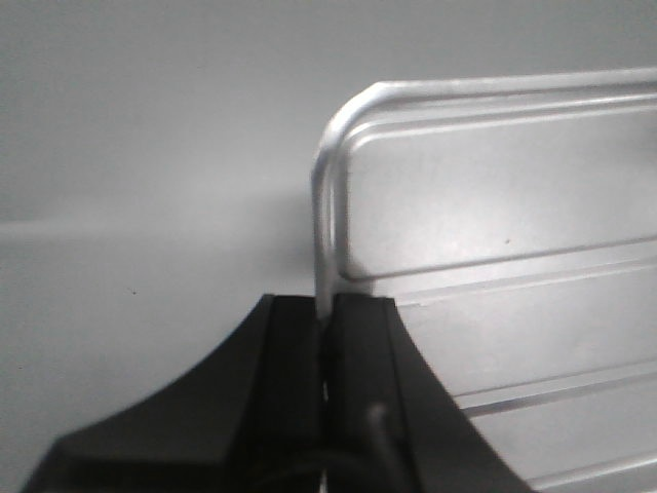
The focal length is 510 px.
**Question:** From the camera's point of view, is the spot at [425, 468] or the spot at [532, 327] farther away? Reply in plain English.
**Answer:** Of the pair the spot at [532, 327] and the spot at [425, 468], the one farther out is the spot at [532, 327].

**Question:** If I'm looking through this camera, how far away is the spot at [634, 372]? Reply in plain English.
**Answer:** Looking through the camera, the spot at [634, 372] is about 17.0 centimeters away.

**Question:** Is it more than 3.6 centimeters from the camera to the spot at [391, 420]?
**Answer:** yes

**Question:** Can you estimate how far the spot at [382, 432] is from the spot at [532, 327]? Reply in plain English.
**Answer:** The spot at [532, 327] and the spot at [382, 432] sit about 10.0 centimeters from each other.

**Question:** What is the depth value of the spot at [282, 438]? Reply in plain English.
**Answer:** Looking through the camera, the spot at [282, 438] is about 7.6 centimeters away.

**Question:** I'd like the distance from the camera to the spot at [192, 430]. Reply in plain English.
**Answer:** The camera is separated from the spot at [192, 430] by 6.4 centimeters.

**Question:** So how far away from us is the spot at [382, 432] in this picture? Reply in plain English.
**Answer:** The estimated depth of the spot at [382, 432] from the camera is 7.4 centimeters.

